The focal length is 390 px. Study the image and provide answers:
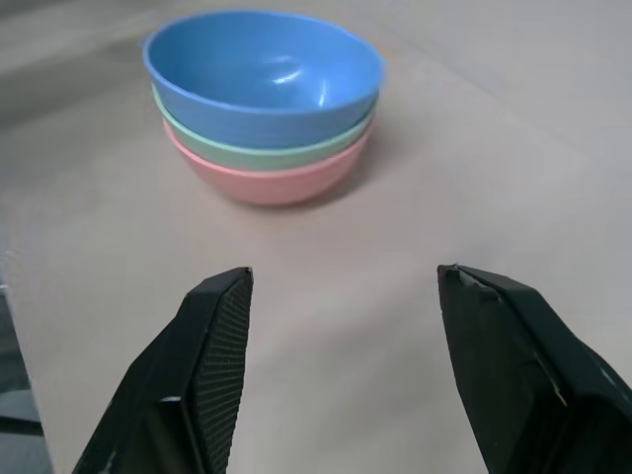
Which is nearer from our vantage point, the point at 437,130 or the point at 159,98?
the point at 159,98

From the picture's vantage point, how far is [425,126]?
336 mm

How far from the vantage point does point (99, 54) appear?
391 millimetres

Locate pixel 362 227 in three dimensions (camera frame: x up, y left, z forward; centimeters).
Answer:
(0.5, -3.8, 27.4)

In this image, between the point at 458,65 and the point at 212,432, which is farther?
the point at 458,65

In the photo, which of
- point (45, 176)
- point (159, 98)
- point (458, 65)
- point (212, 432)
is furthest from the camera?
point (458, 65)

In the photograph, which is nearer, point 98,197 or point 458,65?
point 98,197

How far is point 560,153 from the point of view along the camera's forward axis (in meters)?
0.323

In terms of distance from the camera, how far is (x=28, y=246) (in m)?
0.262

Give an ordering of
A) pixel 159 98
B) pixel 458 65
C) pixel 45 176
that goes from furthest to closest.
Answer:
pixel 458 65 → pixel 45 176 → pixel 159 98

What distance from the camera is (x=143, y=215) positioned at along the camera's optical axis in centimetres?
27.6

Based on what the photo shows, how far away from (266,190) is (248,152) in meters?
0.032

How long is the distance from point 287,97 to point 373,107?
84mm

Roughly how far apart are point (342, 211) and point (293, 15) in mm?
146

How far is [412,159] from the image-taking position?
0.313 meters

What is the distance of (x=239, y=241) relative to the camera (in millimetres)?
264

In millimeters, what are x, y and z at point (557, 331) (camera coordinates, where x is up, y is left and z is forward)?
(-16, -42, 65)

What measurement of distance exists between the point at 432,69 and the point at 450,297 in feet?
1.166

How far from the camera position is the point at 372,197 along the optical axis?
0.951 ft

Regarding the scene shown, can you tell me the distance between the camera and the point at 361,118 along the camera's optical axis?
232mm

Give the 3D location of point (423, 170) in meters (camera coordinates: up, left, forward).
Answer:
(0.051, -0.089, 0.306)

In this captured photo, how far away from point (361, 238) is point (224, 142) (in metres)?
0.112

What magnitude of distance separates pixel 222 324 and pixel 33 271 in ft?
0.793
